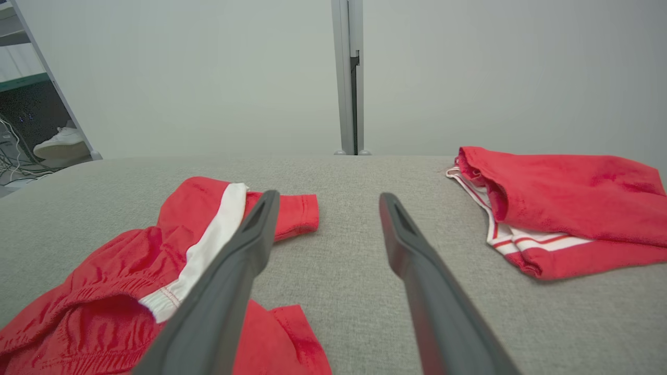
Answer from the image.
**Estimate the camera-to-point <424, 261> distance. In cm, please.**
7.4 cm

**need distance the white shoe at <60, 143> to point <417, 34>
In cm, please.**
192.6 cm

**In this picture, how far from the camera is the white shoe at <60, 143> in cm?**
137.7 cm

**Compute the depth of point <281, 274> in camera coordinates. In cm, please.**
21.7 cm

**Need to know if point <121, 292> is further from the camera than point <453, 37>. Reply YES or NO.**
NO

